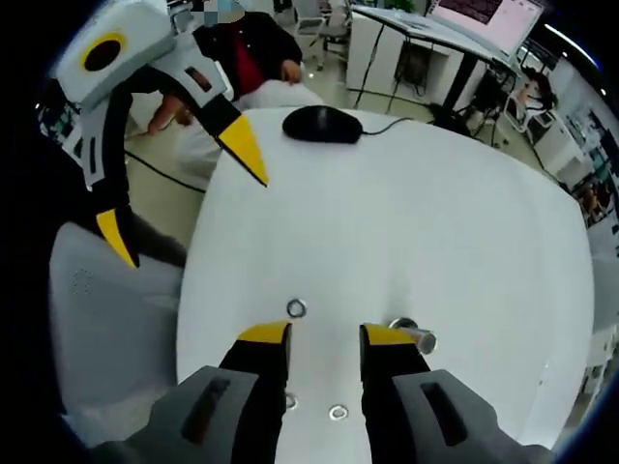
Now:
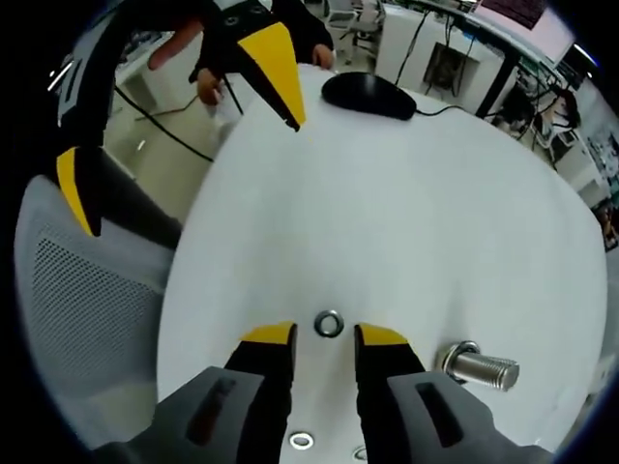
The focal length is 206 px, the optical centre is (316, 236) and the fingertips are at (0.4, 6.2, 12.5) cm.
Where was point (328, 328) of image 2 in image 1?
[295, 311]
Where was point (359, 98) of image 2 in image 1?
[314, 131]
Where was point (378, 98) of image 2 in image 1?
[330, 128]
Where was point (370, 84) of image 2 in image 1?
[323, 117]
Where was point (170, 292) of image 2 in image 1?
[184, 301]
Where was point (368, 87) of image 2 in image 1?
[320, 120]
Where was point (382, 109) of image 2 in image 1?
[334, 137]
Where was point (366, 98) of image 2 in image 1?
[319, 130]
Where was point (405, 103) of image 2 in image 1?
[353, 128]
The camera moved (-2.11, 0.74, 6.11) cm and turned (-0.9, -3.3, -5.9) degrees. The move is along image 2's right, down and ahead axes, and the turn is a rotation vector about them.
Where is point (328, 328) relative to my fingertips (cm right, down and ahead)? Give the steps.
Same point in image 1: (295, 311)
Lens distortion: too large to triangulate
Depth ≈ 12.6 cm
Right of the camera ≈ 0.8 cm
Down from the camera ≈ 6.0 cm
Offset = (right, down, depth) - fingertips = (0.8, 6.0, 12.6) - (0.4, 6.2, 12.5) = (0.4, -0.2, 0.1) cm
If I closed now, would that point be between the fingertips? yes
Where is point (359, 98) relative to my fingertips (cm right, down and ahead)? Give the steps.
Same point in image 1: (314, 131)
Lens distortion: too large to triangulate
Depth ≈ 18.2 cm
Right of the camera ≈ 4.6 cm
Down from the camera ≈ -15.0 cm
Offset = (right, down, depth) - fingertips = (4.6, -15.0, 18.2) - (0.4, 6.2, 12.5) = (4.2, -21.2, 5.7) cm
If I closed now, would that point be between the fingertips? no
